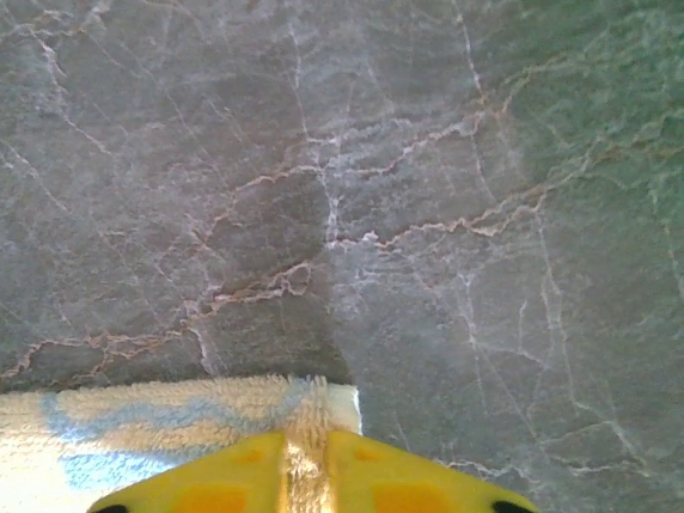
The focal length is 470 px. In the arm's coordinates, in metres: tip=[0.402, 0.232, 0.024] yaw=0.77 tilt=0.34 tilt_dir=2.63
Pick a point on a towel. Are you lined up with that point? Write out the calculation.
Towel: pixel (12, 465)
Spot straight below the gripper: (308, 451)
Error right in the picture ≈ -0.063 m
Error up in the picture ≈ -0.005 m
Picture right, in the arm's axes = (cos(yaw), sin(yaw)) = (cos(0.77), sin(0.77)) = (0.718, 0.696)
Picture up, in the arm's axes = (-sin(yaw), cos(yaw)) = (-0.696, 0.718)
Move = error right × picture right + error up × picture up = -0.063 × (0.718, 0.696) + (-0.005) × (-0.696, 0.718) = (-0.042, -0.047) m
New position = tip + move = (0.402, 0.232) + (-0.042, -0.047) = (0.360, 0.185) m
Length of the move = √((-0.042)² + (-0.047)²) = 0.063 m
Lined up (within 0.02 m)? 0.063 ≥ 0.02, so no
